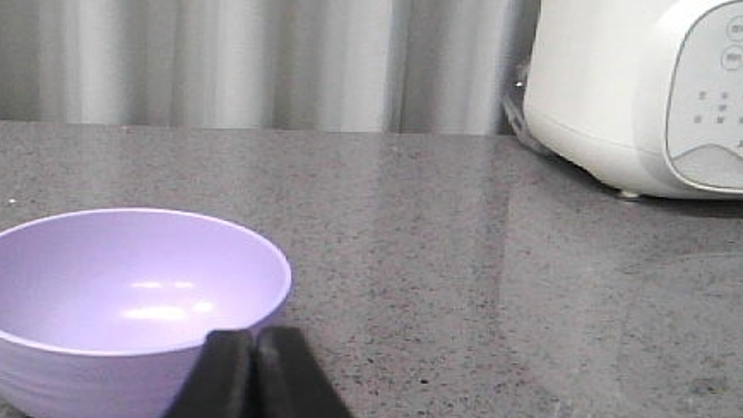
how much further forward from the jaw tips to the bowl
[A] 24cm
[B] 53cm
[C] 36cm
A
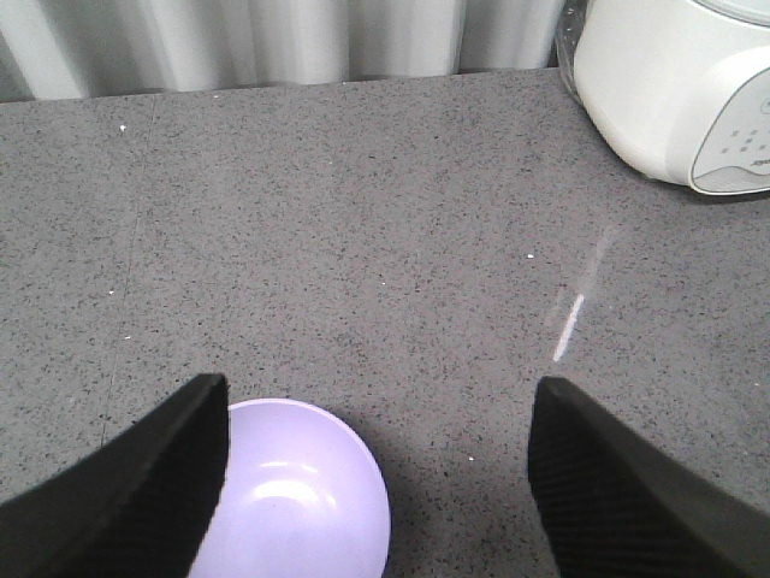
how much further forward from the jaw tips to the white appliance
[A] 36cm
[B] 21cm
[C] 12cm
A
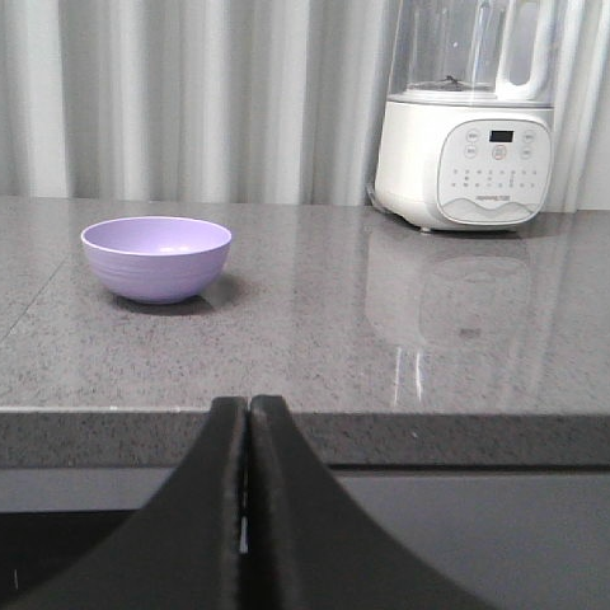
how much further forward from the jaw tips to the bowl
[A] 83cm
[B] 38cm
B
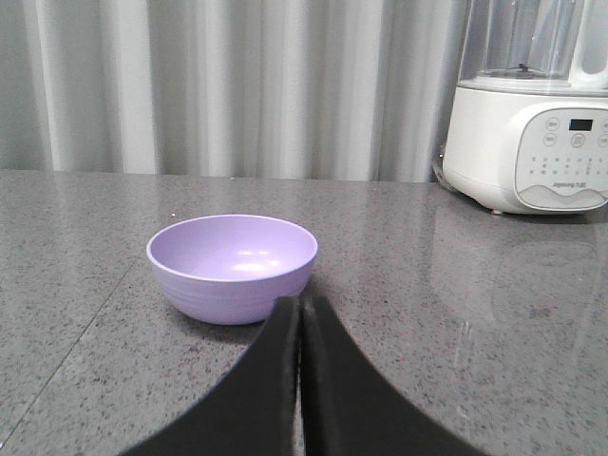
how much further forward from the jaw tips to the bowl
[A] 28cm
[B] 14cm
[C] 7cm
A
